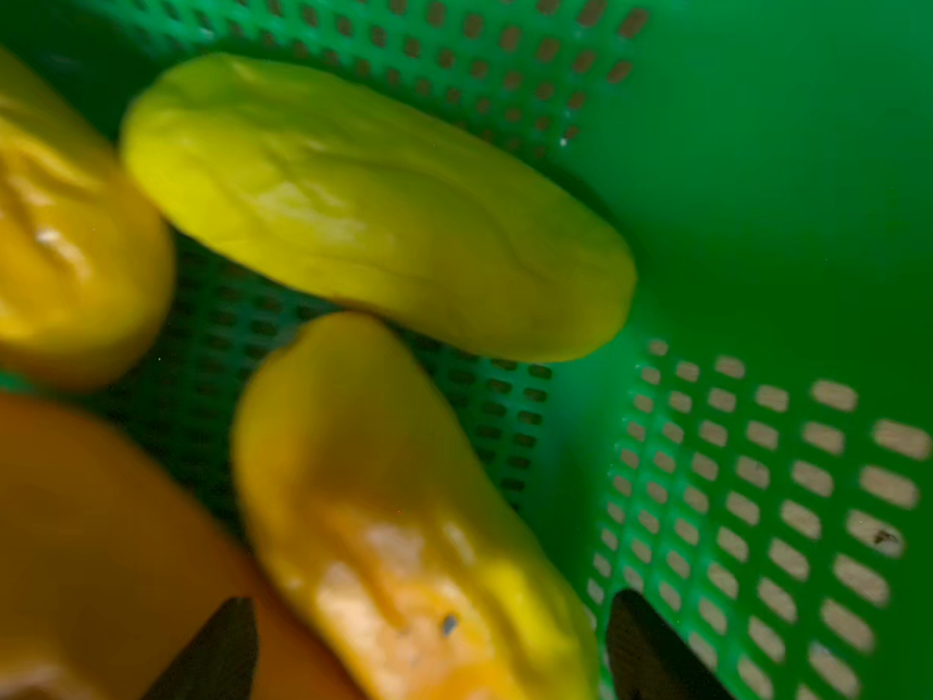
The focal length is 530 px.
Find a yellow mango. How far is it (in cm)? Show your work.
Position in the image: (333, 188)
Opposite edges: (132, 105), (626, 313)
Apparent size = √((626 - 132)² + (313 - 105)²) = 536 px
True size ≈ 13.2 cm
Distance from the camera = focal length × true size / apparent size = 530 × 13.2 / 536 = 13.1 cm
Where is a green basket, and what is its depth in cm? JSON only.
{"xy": [819, 61], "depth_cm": 7.8}
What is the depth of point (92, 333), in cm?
12.9
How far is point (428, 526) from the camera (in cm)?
12.0
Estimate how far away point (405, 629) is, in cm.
12.0
